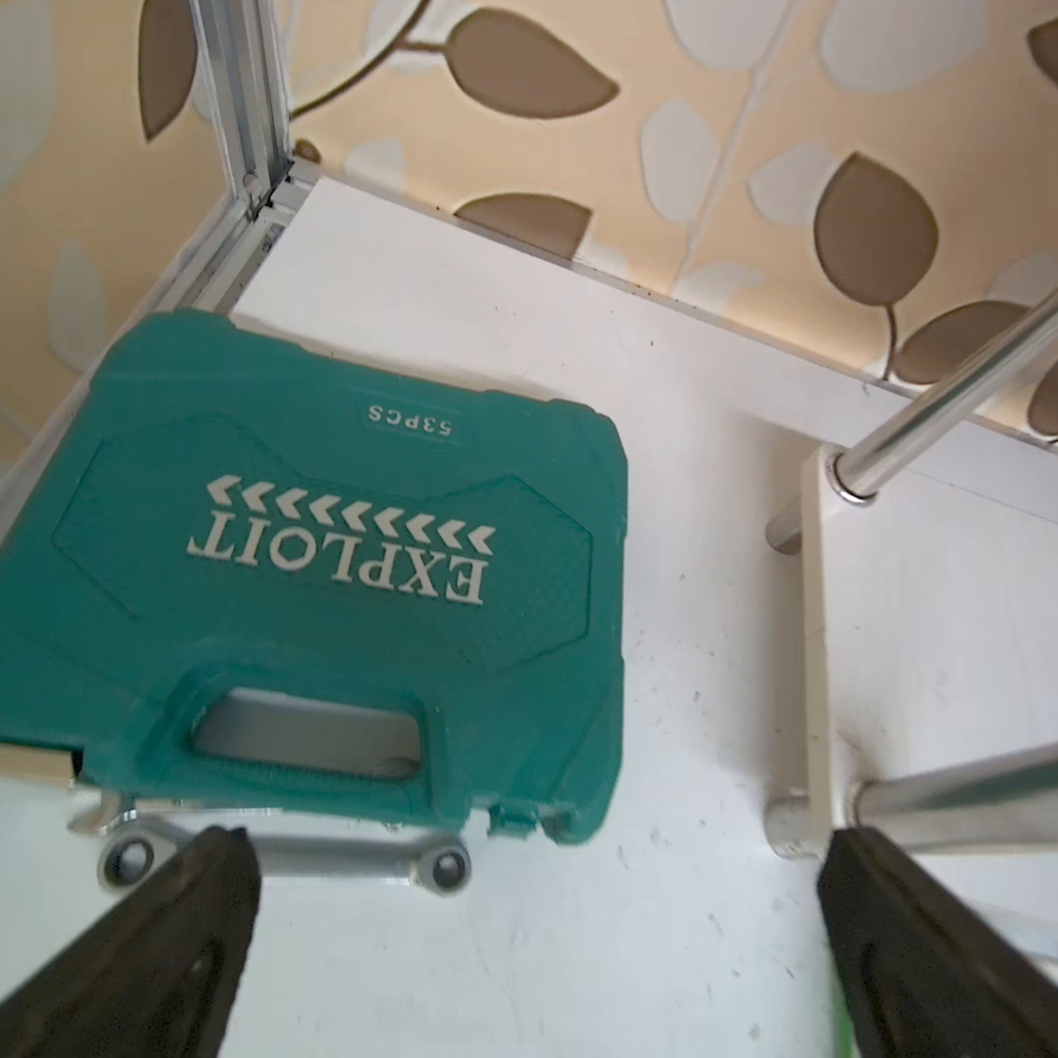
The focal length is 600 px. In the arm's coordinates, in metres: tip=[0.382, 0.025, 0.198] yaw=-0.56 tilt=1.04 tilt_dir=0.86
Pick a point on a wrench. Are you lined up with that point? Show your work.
Wrench: at (427, 861)
Spot straight below the gripper: (428, 893)
Offset right in the picture: about -0.002 m
Offset up in the picture: about 0.011 m
Picture right, in the arm's axes = (cos(yaw), sin(yaw)) = (cos(-0.56), sin(-0.56)) = (0.847, -0.531)
Picture up, in the arm's axes = (-sin(yaw), cos(yaw)) = (0.531, 0.847)
Move = offset right * picture right + offset up * picture up = -0.002 * (0.847, -0.531) + 0.011 * (0.531, 0.847) = (0.004, 0.010) m
Goal = tip + move = (0.382, 0.025) + (0.004, 0.010) = (0.386, 0.035) m
Length of the move = sqrt(0.004^2 + 0.010^2) = 0.011 m
Lined up (within 0.02 m)? 0.011 < 0.02, so yes
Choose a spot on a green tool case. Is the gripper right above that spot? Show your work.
Green tool case: at (295, 524)
Spot straight below the gripper: (428, 893)
Offset right in the picture: about -0.072 m
Offset up in the picture: about 0.120 m
Picture right, in the arm's axes = (cos(yaw), sin(yaw)) = (cos(-0.56), sin(-0.56)) = (0.847, -0.531)
Picture up, in the arm's axes = (-sin(yaw), cos(yaw)) = (0.531, 0.847)
Move = offset right * picture right + offset up * picture up = -0.072 * (0.847, -0.531) + 0.120 * (0.531, 0.847) = (0.003, 0.140) m
Goal = tip + move = (0.382, 0.025) + (0.003, 0.140) = (0.385, 0.165) m
Length of the move = sqrt(0.003^2 + 0.140^2) = 0.140 m
Lined up (within 0.02 m)? 0.140 >= 0.02, so no
